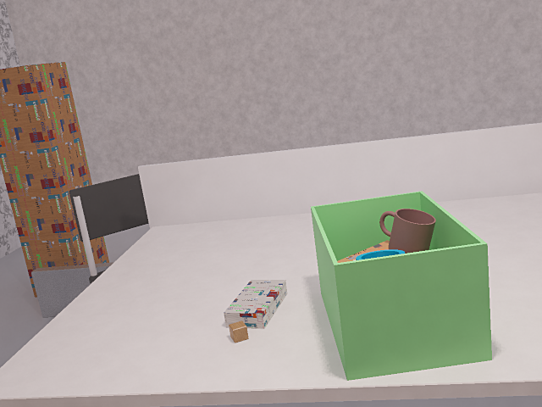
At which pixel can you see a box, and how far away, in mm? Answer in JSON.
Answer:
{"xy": [257, 303], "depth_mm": 1308}

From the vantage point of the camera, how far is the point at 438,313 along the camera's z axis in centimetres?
100.5

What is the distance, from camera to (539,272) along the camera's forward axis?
1.35 metres

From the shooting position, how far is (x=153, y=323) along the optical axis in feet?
4.48

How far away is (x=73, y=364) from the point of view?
1227 mm

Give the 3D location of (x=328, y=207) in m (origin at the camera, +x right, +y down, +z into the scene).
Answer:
(0.131, 0.009, 1.337)

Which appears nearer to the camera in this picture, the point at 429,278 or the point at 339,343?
the point at 429,278

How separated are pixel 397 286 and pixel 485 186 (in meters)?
1.11

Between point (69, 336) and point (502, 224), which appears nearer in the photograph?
point (69, 336)

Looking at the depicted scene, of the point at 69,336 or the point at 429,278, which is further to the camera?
the point at 69,336

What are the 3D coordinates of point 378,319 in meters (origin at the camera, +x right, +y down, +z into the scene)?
(0.186, 0.199, 1.004)

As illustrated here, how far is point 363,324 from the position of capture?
1.00 m

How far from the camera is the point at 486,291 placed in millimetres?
998

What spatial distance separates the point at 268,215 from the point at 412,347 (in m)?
1.13

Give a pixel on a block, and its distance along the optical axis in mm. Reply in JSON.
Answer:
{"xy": [238, 331], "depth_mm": 1216}

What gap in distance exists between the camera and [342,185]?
203.0 cm

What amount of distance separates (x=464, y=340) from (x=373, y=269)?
214mm

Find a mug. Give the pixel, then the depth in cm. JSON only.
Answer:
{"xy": [409, 231], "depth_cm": 118.3}

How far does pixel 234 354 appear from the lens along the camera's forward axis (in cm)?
117.4

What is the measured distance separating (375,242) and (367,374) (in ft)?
1.32
